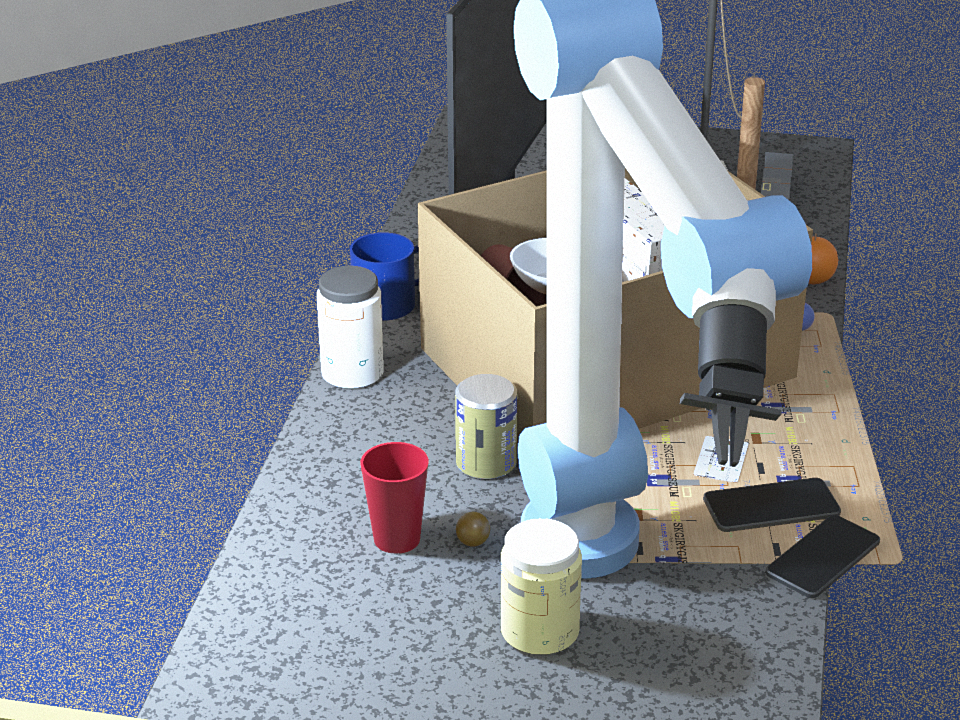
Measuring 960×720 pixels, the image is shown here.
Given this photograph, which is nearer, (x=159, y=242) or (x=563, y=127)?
(x=563, y=127)

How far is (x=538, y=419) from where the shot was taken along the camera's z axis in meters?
2.20

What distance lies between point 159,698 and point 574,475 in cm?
49.7

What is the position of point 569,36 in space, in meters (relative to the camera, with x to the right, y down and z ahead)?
(0.085, -0.306, 1.722)

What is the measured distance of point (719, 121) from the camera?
14.736ft

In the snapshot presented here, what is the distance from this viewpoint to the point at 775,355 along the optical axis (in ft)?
7.71

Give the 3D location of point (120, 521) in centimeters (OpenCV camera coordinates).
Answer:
(-62.1, 27.9, 315.0)

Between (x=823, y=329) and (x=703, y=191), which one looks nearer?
(x=703, y=191)

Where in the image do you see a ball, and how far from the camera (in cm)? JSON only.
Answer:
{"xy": [473, 529], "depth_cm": 207.1}

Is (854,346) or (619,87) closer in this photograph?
(619,87)

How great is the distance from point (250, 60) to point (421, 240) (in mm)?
2591

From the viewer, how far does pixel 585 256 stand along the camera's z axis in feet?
6.11

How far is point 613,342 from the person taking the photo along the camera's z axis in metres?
1.93

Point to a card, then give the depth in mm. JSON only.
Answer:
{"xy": [711, 466], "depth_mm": 2223}

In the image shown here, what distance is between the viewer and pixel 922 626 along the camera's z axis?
2918 millimetres

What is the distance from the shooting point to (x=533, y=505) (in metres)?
2.05

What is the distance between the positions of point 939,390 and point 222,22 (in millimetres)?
2371

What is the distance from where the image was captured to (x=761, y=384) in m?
1.72

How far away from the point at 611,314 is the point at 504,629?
1.167ft
